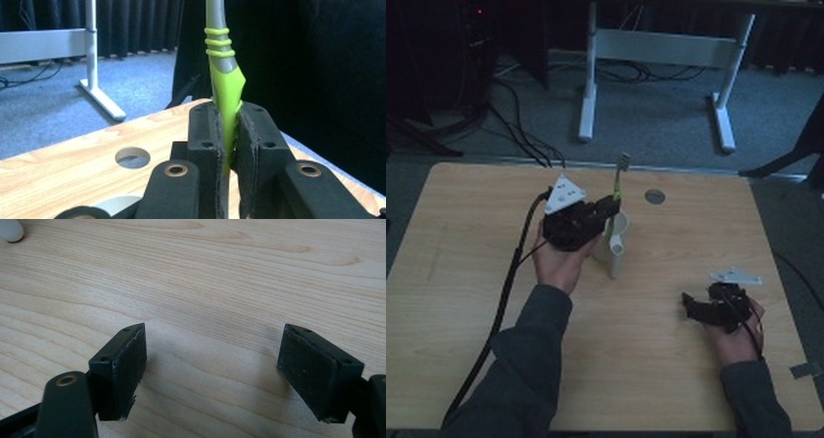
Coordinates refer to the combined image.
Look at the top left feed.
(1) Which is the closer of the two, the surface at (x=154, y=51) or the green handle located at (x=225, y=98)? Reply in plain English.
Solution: Between the surface at (x=154, y=51) and the green handle located at (x=225, y=98), the lens is nearest to the green handle located at (x=225, y=98).
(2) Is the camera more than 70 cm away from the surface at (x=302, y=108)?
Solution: yes
